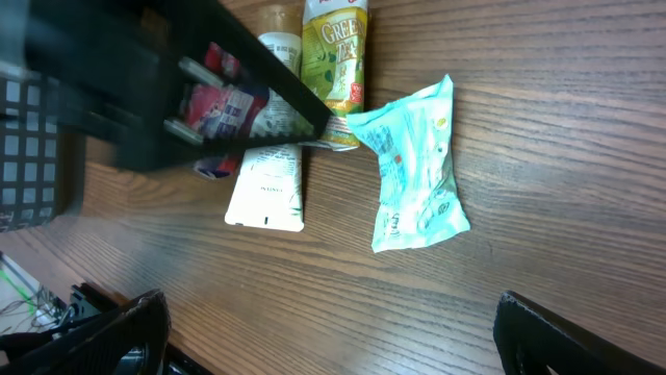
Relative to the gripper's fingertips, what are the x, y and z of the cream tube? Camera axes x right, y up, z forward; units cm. (-6.1, 1.6, 23.5)
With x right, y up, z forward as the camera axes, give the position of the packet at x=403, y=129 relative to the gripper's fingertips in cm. (5.6, 7.7, 16.0)
